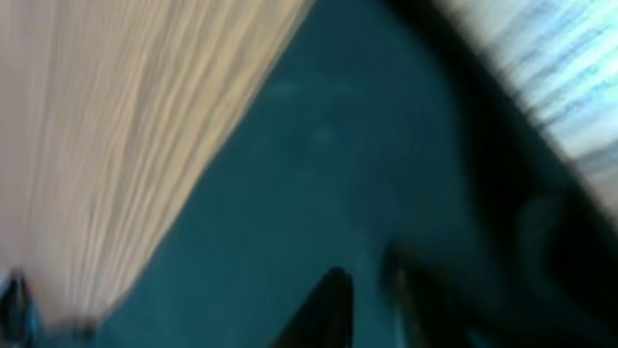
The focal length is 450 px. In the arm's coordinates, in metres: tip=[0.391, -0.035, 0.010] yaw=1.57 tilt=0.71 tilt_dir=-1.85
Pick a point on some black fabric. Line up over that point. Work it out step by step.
Black fabric: pixel (383, 151)
Spot straight below the gripper: (422, 255)
Error right in the image: about -0.014 m
Error up in the image: about 0.023 m
Image right, in the arm's axes = (cos(yaw), sin(yaw)) = (cos(1.57), sin(1.57)) = (0.001, 1.000)
Image up, in the arm's axes = (-sin(yaw), cos(yaw)) = (-1.000, 0.001)
Move = error right * image right + error up * image up = -0.014 * (0.001, 1.000) + 0.023 * (-1.000, 0.001) = (-0.023, -0.014) m
Goal = tip + move = (0.391, -0.035) + (-0.023, -0.014) = (0.368, -0.049) m
Distance to move = sqrt((-0.023)^2 + (-0.014)^2) = 0.027 m
Lined up already (within 0.02 m)? 0.027 >= 0.02, so no
